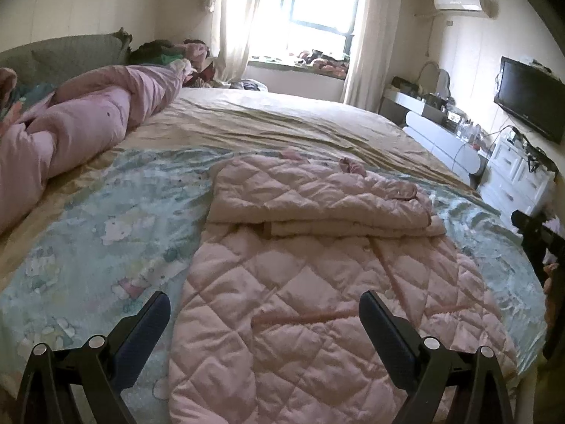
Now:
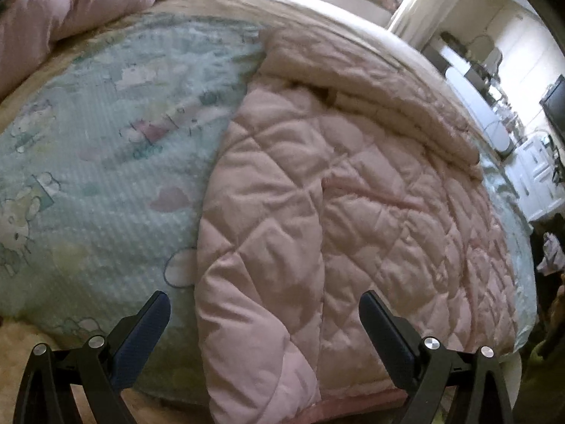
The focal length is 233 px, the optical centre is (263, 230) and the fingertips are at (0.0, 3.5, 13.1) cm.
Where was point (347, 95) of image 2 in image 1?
[280, 223]
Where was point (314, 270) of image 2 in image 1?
[244, 387]
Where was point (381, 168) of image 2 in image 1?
[309, 289]
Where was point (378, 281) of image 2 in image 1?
[302, 386]
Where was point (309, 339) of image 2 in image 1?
out of view
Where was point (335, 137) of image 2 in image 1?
[265, 275]
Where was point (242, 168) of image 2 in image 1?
[191, 323]
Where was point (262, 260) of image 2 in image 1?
[205, 384]
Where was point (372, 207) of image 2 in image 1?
[292, 332]
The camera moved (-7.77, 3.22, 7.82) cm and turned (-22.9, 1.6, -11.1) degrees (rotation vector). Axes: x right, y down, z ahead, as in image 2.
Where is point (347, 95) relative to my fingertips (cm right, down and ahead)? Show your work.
Same point in image 1: (280, 223)
Lens distortion: too large to triangulate
Depth ≈ 25.4 cm
Right of the camera ≈ 11.0 cm
Down from the camera ≈ -17.8 cm
From the fingertips = (right, down, depth) - fingertips = (11.0, -17.8, 25.4) - (0.0, 3.5, 13.1) = (11.0, -21.3, 12.3) cm
Would the fingertips close on that exact spot? no
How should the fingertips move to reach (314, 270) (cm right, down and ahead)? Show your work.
Same point in image 1: (244, 387)
Lens distortion: too large to triangulate
Depth ≈ 14.9 cm
Right of the camera = (x - centre x) * depth / focal length = (314 - 263) * 14.9 / 233 = 3.3 cm
Down from the camera = (y - centre y) * depth / focal length = (270 - 230) * 14.9 / 233 = 2.6 cm
From the fingertips = (right, down, depth) - fingertips = (3.3, 2.6, 14.9) - (0.0, 3.5, 13.1) = (3.3, -0.9, 1.8) cm
Would the fingertips close on that exact spot? no
